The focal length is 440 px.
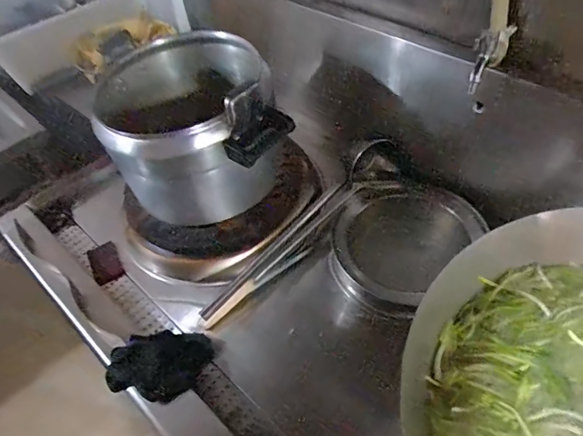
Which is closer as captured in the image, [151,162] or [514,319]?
[514,319]

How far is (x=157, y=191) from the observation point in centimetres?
87.0

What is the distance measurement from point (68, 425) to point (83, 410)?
0.189 feet

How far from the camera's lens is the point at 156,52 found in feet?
3.002

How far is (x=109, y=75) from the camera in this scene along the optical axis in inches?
32.33

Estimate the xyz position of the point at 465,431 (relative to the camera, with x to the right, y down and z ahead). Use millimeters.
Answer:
(208, 256, 520)

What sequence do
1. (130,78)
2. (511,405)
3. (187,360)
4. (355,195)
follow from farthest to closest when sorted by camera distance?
1. (355,195)
2. (130,78)
3. (187,360)
4. (511,405)

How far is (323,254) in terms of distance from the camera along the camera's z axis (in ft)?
3.014

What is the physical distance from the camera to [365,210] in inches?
37.37

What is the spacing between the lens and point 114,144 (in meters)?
0.878

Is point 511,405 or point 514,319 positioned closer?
point 511,405

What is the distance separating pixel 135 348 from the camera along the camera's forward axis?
73.4 cm

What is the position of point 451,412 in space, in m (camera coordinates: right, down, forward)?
(0.195, 0.238, 0.532)

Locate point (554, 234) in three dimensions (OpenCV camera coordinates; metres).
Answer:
(0.385, 0.024, 0.640)

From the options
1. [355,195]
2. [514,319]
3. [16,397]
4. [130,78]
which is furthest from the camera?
[16,397]

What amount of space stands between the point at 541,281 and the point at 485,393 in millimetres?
205

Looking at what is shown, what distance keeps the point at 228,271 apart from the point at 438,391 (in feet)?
1.516

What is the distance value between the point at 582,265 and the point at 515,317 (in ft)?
0.501

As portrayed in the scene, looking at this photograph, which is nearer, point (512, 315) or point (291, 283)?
point (512, 315)

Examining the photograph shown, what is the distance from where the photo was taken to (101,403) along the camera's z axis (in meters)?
1.352

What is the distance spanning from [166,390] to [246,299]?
21.8 centimetres

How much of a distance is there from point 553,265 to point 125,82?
0.813 m

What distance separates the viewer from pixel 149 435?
137.0cm
